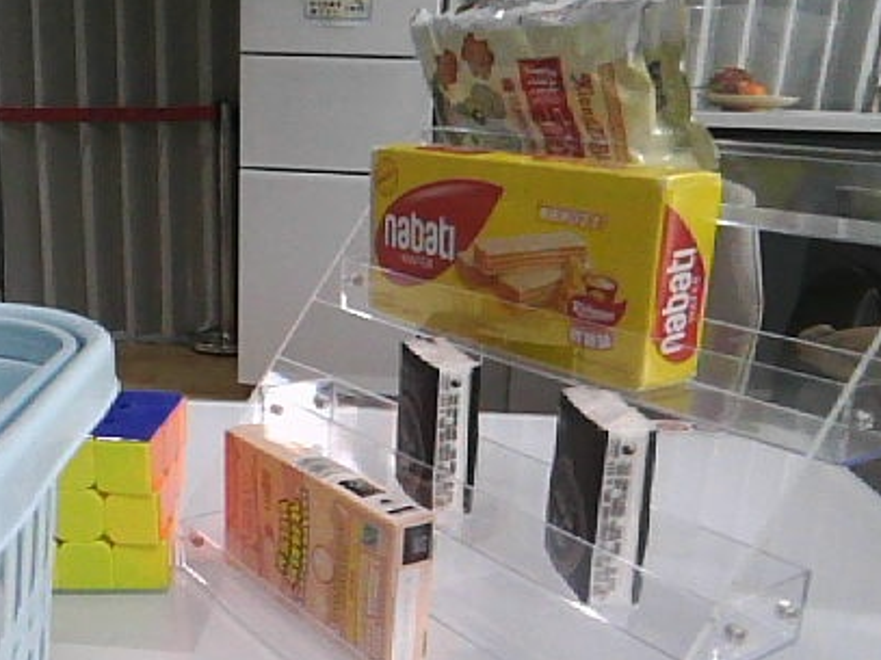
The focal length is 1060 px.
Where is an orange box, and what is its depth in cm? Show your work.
Pixel: (561, 265)
Opposite edges: (529, 357), (548, 161)
Size in the image = √((548 - 529)² + (357 - 161)²) = 197 px
Real size ≈ 8.9 cm
Depth = focal length · real size / size in the image = 1060 · 8.9 / 197 = 47.9 cm
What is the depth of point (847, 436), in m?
0.40
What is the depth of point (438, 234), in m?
0.55
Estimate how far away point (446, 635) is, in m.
0.55
